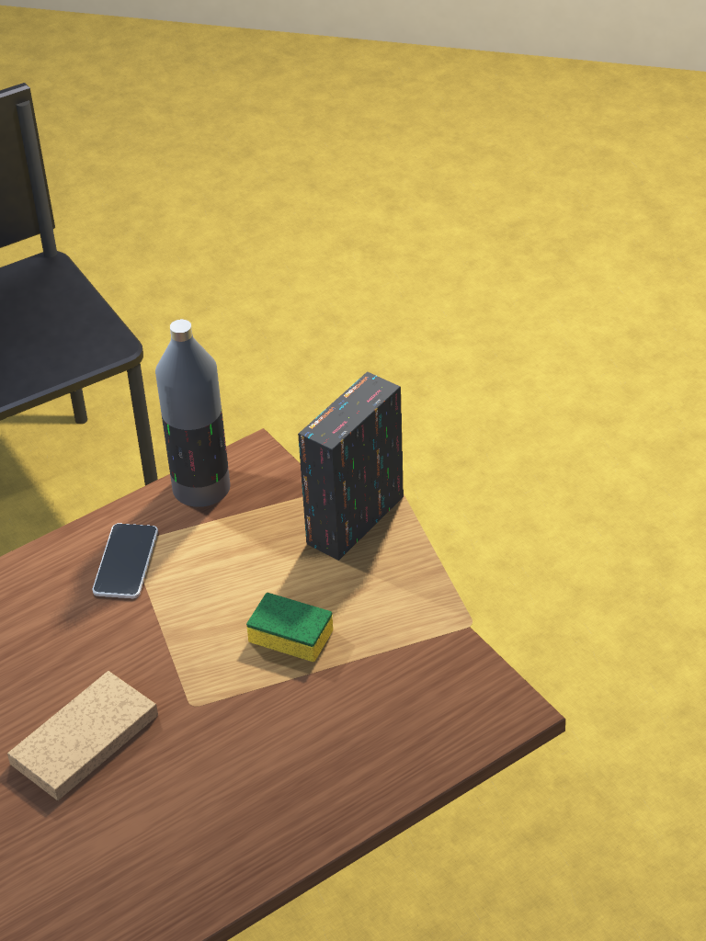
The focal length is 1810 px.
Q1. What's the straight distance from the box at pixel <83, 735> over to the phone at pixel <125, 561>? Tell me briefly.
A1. Around 33 cm, point to point.

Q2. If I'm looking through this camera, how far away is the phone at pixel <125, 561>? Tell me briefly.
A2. The depth is 263 cm.

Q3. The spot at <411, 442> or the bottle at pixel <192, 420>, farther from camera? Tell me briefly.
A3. The spot at <411, 442> lies farther out.

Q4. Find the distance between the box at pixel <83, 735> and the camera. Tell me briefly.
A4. The camera is 237 cm from the box at pixel <83, 735>.

